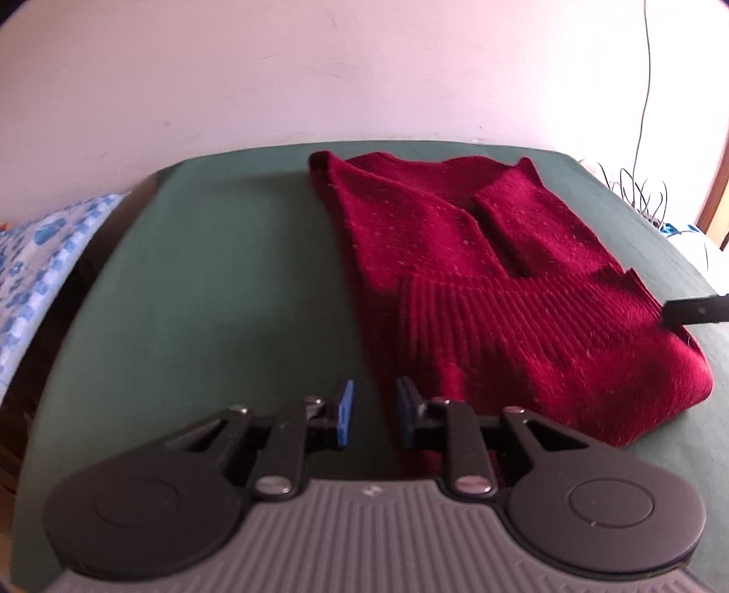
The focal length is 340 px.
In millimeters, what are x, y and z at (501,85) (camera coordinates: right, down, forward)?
(234, -421, 508)

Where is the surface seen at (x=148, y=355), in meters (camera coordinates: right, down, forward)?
(-0.150, 0.032, 0.181)

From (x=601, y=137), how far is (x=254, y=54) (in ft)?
2.53

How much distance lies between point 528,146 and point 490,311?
23.38 inches

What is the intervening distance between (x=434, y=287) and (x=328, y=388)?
9.0 cm

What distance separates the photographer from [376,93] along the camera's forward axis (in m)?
0.48

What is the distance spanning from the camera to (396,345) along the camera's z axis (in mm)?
185

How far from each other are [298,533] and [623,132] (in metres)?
0.98

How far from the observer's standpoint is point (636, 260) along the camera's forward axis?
314mm

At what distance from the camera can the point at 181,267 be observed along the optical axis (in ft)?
0.81

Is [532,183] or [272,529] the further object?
[532,183]

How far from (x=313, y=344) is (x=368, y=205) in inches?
6.55

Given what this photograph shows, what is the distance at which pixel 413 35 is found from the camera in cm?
42.4

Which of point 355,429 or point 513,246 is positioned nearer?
point 355,429

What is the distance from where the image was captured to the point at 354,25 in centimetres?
39.5

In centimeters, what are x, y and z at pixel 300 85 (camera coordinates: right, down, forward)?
(-12.6, -35.7, 44.8)

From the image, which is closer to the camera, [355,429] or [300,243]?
[355,429]

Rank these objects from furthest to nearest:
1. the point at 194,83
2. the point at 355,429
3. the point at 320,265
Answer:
the point at 194,83 > the point at 320,265 > the point at 355,429

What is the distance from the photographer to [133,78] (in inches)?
13.31

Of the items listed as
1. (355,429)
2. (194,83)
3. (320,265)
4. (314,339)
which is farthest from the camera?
(194,83)

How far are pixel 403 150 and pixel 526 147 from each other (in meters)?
0.30

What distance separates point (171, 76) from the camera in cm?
36.5

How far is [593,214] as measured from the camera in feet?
1.28
